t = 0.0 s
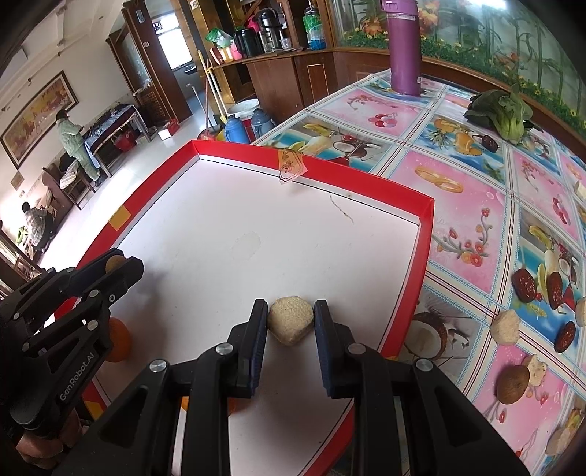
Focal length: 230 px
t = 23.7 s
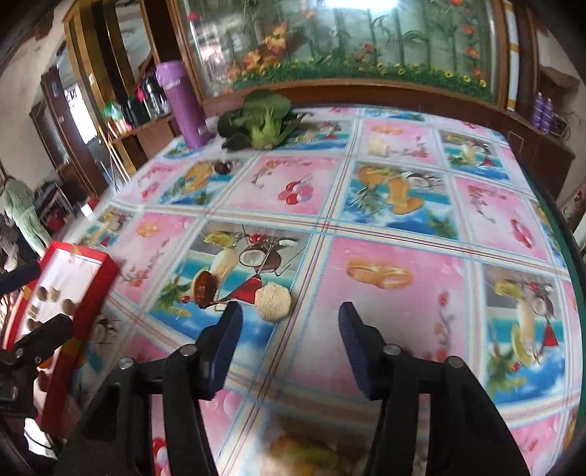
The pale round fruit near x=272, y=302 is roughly 2.7 cm across.
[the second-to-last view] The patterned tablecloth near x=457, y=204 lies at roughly 16.1 cm from the camera.
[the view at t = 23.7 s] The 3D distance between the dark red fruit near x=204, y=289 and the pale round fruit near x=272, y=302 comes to 6.2 cm.
